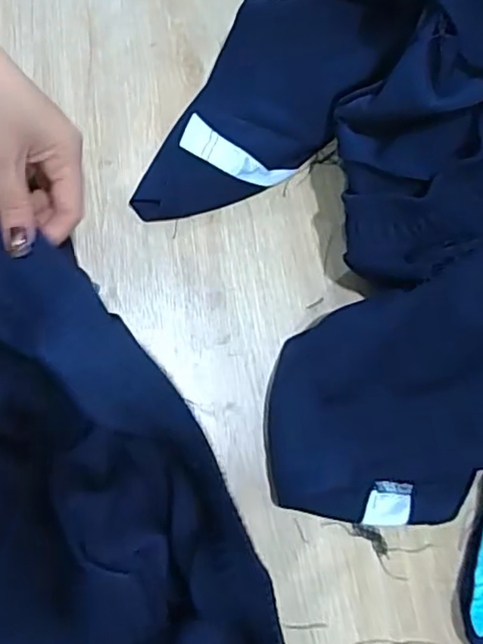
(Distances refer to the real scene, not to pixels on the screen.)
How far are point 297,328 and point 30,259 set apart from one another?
0.641ft

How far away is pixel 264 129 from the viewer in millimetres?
419

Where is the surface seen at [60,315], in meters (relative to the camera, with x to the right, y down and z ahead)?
(-0.099, -0.005, 0.315)

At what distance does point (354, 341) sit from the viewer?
1.312 feet

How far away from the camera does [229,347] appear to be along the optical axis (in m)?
0.42

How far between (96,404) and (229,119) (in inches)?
8.89

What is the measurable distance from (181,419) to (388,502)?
0.16 metres

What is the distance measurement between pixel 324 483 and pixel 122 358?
16.6 cm

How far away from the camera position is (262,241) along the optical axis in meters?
0.44

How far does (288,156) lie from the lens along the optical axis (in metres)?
0.43

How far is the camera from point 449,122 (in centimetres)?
36.6

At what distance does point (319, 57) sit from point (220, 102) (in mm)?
75

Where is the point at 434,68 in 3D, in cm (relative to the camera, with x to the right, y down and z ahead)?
(11.2, -15.3, 35.4)

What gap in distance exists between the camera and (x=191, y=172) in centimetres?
41.4

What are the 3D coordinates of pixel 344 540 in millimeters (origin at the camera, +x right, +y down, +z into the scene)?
(56, 127, 422)

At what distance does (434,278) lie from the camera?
0.38 m

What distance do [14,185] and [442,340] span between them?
268 millimetres

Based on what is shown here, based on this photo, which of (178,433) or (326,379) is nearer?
(178,433)

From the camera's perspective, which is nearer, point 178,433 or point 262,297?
point 178,433

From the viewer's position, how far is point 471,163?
357mm
